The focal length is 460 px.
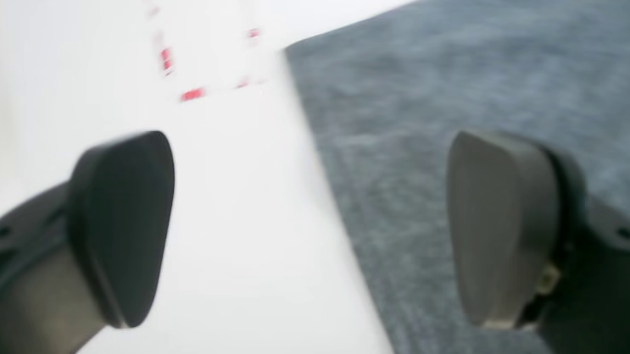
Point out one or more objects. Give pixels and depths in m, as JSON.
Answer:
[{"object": "T-shirt", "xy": [619, 74], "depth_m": 0.285}]

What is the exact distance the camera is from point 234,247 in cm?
33.3

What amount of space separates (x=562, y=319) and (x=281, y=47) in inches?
11.91

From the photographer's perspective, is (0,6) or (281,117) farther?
(0,6)

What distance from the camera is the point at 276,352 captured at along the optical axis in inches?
12.38

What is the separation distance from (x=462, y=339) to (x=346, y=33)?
22.3 centimetres

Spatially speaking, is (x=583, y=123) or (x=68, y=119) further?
(x=68, y=119)

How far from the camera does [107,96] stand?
0.381 metres

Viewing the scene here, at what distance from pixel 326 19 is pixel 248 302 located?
0.697ft

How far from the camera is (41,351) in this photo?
73 millimetres

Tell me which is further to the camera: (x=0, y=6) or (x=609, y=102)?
(x=0, y=6)

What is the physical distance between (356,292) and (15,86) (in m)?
0.344

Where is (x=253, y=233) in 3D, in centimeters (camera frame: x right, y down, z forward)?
(-4.4, 4.1, 33.1)

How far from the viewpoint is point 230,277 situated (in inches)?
13.05

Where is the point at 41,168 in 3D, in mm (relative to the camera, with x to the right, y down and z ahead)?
(-228, -7, 387)

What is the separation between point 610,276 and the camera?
0.068 m

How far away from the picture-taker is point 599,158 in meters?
0.280

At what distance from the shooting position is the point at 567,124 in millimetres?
287
